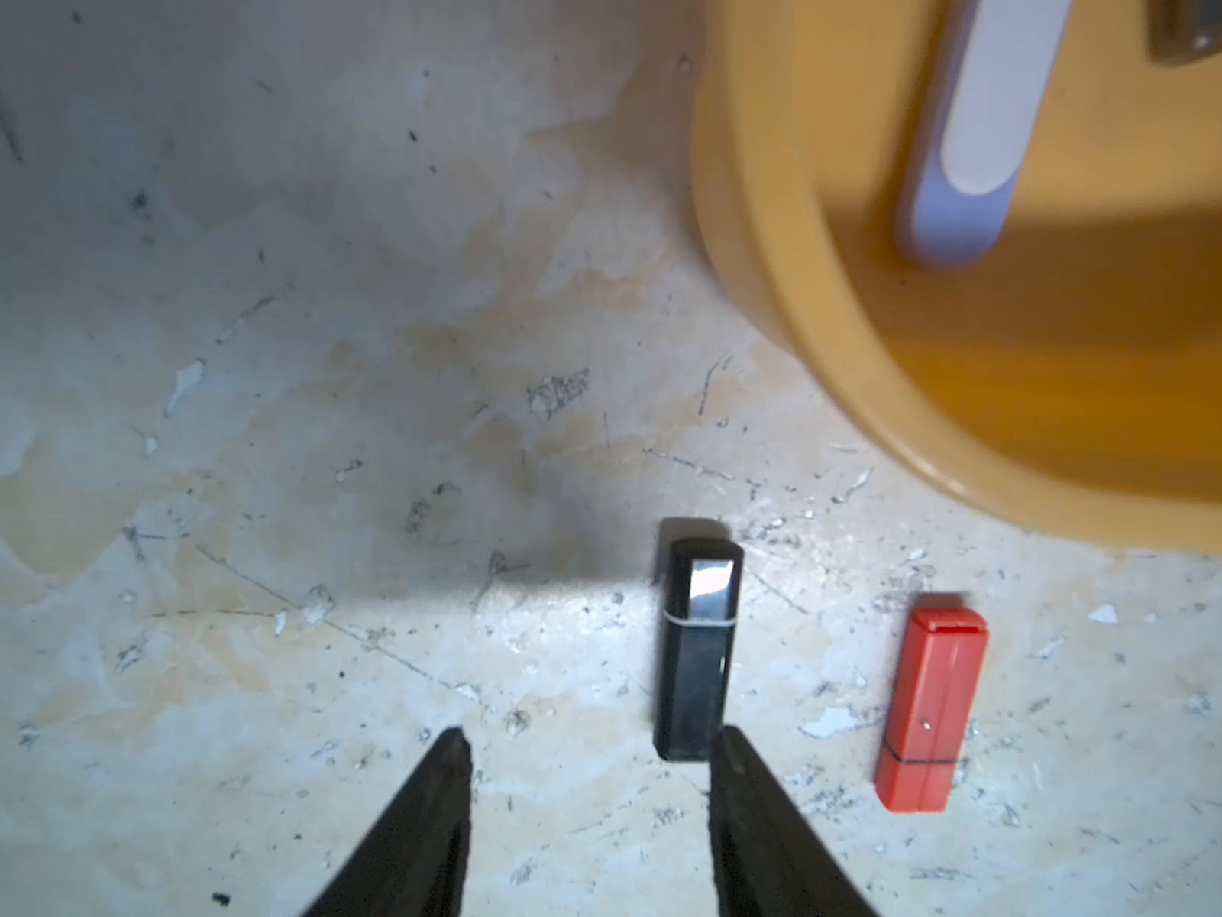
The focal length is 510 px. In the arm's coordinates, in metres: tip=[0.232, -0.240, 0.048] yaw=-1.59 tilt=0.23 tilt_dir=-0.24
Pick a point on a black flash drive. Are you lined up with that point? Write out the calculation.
Black flash drive: at (693, 658)
Spot straight below the gripper: (600, 630)
Offset right in the image: about 0.023 m
Offset up in the image: about -0.003 m
Image right, in the arm's axes = (cos(yaw), sin(yaw)) = (cos(-1.59), sin(-1.59)) = (-0.019, -1.000)
Image up, in the arm's axes = (-sin(yaw), cos(yaw)) = (1.000, -0.019)
Move = offset right * image right + offset up * image up = 0.023 * (-0.019, -1.000) + (-0.003) * (1.000, -0.019) = (-0.003, -0.023) m
Target = tip + move = (0.232, -0.240) + (-0.003, -0.023) = (0.229, -0.263) m
Length of the move = sqrt((-0.003)^2 + (-0.023)^2) = 0.023 m
Lined up (within 0.02 m)? 0.023 >= 0.02, so no
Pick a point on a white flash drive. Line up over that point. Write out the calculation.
White flash drive: at (977, 134)
Spot straight below the gripper: (600, 630)
Offset right in the image: about 0.073 m
Offset up in the image: about 0.104 m
Image right, in the arm's axes = (cos(yaw), sin(yaw)) = (cos(-1.59), sin(-1.59)) = (-0.019, -1.000)
Image up, in the arm's axes = (-sin(yaw), cos(yaw)) = (1.000, -0.019)
Move = offset right * image right + offset up * image up = 0.073 * (-0.019, -1.000) + 0.104 * (1.000, -0.019) = (0.103, -0.075) m
Target = tip + move = (0.232, -0.240) + (0.103, -0.075) = (0.335, -0.315) m
Length of the move = sqrt(0.103^2 + (-0.075)^2) = 0.127 m
Already lined up (within 0.02 m)? 0.127 >= 0.02, so no
